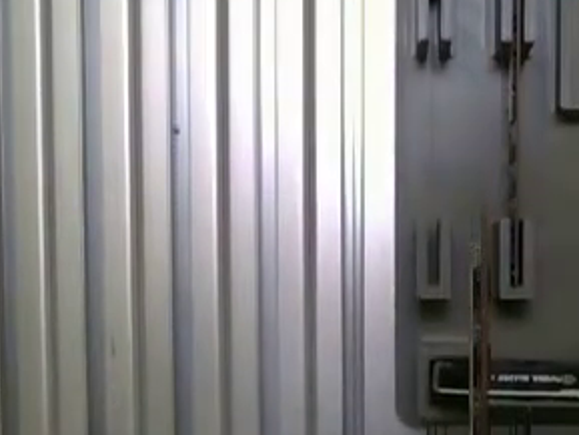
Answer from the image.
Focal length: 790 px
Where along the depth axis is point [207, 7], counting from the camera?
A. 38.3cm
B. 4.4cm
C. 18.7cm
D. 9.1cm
A
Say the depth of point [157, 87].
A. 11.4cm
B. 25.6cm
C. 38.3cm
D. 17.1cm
C
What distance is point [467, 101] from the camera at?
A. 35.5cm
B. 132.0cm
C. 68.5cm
A
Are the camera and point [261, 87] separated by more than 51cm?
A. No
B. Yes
A
